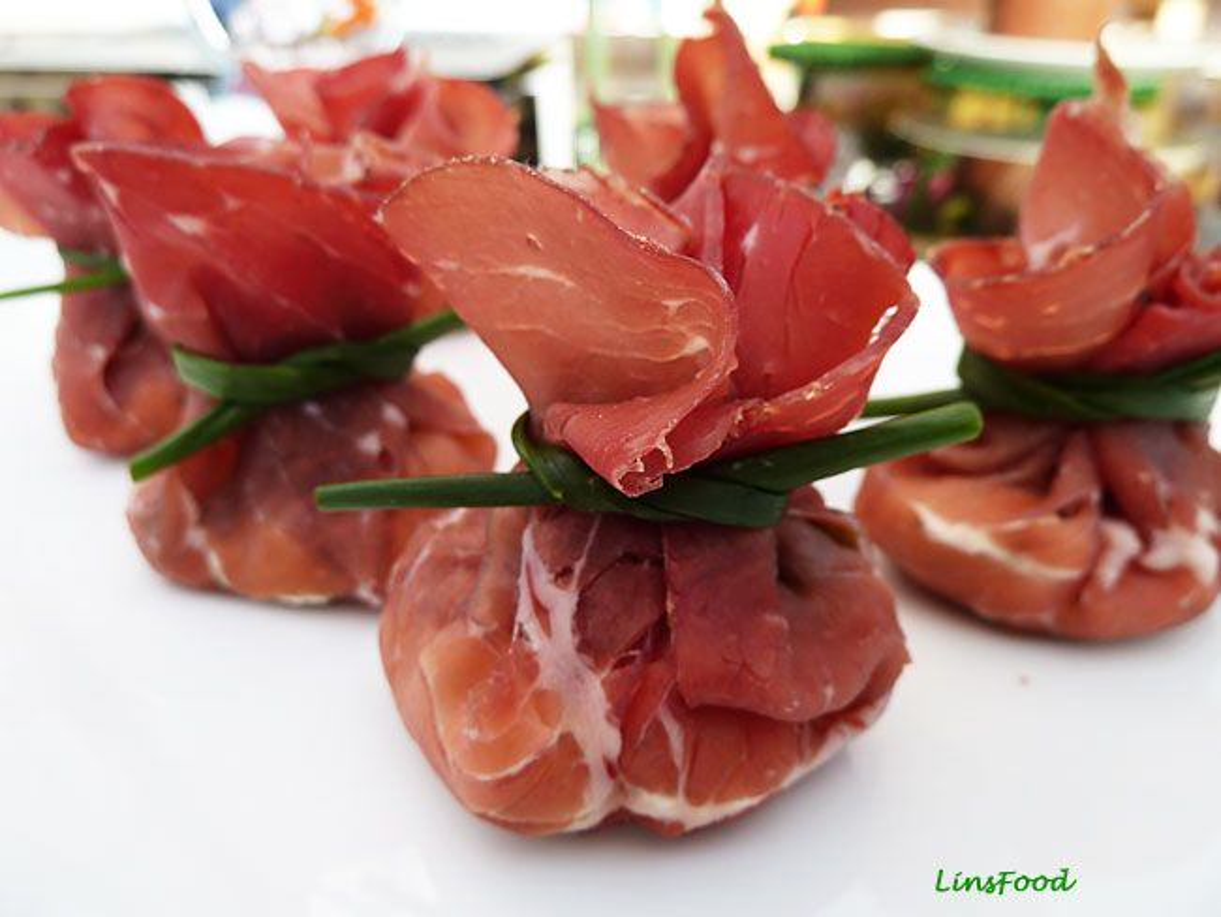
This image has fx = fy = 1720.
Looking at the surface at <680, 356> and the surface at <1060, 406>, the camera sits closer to the surface at <680, 356>.
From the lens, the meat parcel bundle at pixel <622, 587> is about 19.6 centimeters away.
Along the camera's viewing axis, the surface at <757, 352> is 19.3 centimeters out.
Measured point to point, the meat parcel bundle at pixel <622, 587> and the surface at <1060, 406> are 7.4 centimeters apart.
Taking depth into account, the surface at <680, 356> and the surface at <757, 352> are 1.5 centimeters apart.
